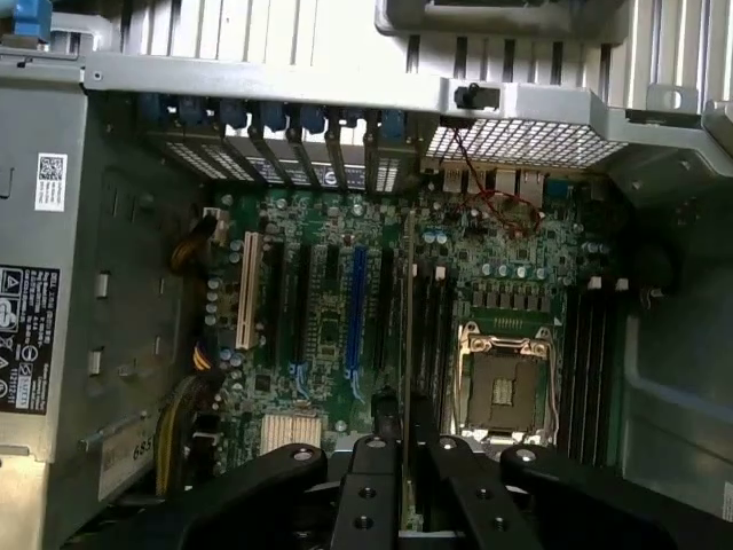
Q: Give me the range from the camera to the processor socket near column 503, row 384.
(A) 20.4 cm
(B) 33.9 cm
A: B
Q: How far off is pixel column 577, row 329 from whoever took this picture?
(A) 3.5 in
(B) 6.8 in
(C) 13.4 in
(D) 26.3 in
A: C
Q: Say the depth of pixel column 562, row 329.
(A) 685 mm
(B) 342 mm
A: B
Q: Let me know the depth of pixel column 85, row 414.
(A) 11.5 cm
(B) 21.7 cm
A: B
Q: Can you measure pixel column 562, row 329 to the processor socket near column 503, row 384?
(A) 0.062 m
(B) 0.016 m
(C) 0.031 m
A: A
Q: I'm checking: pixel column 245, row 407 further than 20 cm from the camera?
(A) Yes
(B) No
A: A
